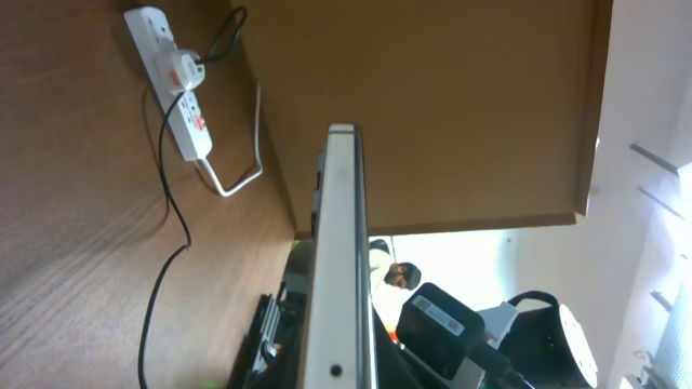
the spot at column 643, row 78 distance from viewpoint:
79.1 inches
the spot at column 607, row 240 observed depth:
99.6 inches
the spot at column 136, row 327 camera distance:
15.2 inches
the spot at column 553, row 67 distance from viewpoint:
30.9 inches
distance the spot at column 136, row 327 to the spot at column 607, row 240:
119.2 inches
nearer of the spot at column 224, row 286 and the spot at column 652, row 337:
the spot at column 224, row 286
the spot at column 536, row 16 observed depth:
29.2 inches
